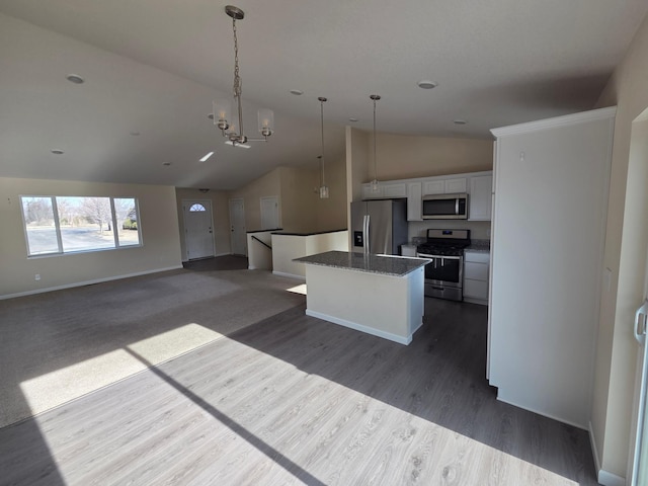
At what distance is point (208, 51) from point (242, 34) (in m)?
0.65

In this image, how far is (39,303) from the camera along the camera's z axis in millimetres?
5270

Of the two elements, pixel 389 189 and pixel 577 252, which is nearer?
pixel 577 252

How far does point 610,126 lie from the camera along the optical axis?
1.76 m

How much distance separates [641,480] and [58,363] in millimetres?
4715

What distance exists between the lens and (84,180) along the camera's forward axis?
6449 mm

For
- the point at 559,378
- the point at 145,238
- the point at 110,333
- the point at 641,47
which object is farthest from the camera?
the point at 145,238

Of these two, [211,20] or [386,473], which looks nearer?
[386,473]

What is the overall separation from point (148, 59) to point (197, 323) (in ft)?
11.0

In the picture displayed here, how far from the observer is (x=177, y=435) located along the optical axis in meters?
2.05

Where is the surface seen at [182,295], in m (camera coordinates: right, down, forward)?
(-2.71, 1.00, 5.52)

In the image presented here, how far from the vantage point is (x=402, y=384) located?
8.47 ft

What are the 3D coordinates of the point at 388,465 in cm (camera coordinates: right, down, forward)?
(40, 137, 177)

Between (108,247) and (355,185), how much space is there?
6180mm

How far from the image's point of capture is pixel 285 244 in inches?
274

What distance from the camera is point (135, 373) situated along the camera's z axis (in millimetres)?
2885

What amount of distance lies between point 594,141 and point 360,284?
8.22 ft

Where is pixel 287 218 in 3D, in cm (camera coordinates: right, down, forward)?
(-111, -75, 866)

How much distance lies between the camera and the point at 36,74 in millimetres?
3344

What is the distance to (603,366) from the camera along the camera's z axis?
67.5 inches

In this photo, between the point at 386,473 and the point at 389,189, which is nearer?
the point at 386,473

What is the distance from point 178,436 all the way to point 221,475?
0.52 meters

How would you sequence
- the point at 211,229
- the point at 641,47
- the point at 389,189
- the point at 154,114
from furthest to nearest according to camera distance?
the point at 211,229 > the point at 389,189 > the point at 154,114 > the point at 641,47
